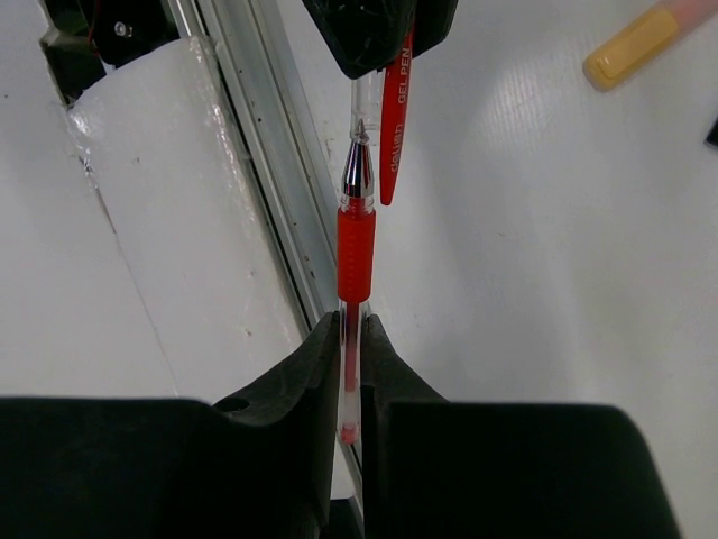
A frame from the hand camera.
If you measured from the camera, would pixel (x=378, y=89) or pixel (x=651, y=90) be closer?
pixel (x=378, y=89)

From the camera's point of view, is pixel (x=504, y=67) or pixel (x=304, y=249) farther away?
pixel (x=304, y=249)

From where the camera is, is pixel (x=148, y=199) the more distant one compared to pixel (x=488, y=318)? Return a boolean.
true

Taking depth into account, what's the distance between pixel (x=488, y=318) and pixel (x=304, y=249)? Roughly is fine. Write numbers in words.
sixteen centimetres

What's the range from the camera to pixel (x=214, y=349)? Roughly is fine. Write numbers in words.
forty centimetres

